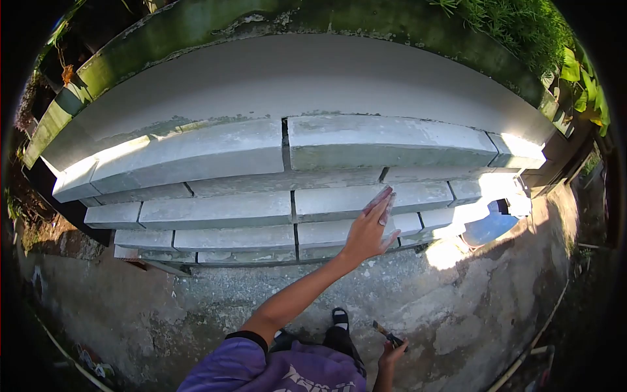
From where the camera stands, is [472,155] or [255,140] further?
[472,155]

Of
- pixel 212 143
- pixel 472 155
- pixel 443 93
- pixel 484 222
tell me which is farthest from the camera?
pixel 484 222

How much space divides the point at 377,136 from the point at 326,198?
0.940ft

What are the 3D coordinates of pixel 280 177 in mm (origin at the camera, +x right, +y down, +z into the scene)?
(-93, -55, 561)

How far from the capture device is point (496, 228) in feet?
3.68

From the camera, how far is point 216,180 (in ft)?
1.72

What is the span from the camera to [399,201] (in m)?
0.61

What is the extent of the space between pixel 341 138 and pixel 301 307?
35.7 cm

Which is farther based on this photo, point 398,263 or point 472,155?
point 398,263

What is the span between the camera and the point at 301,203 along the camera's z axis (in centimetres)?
59.8

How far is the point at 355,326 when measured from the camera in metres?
1.28

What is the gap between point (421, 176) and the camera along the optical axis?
635 mm

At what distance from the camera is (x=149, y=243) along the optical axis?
0.74 metres

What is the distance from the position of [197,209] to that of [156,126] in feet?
1.02

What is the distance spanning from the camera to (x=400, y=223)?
884mm

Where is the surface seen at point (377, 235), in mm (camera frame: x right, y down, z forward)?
(137, 81, 411)

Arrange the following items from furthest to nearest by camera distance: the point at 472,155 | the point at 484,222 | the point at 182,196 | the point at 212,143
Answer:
the point at 484,222 > the point at 182,196 > the point at 472,155 > the point at 212,143

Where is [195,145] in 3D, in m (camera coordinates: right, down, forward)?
(-0.238, -0.104, 0.344)

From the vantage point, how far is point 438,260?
1.52 m

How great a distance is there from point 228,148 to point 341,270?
0.34 m

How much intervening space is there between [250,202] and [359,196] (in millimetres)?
340

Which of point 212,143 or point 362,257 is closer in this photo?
point 212,143

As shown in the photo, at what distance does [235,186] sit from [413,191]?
582mm
